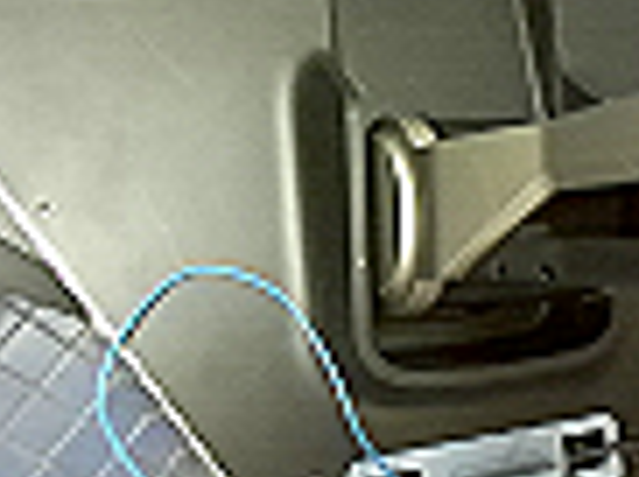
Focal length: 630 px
The pale socket panel at x=488, y=466 — depth, in cm? Round it. Answer: 42cm
Report the depth value at the spot at pixel x=284, y=150. I need it in cm. Round it. Answer: 41cm
depth of the spot at pixel x=80, y=438
I need it in cm. Round it. Answer: 67cm
What's the z-distance of the spot at pixel x=172, y=256 from the camera, in cm? Round it. Answer: 39cm
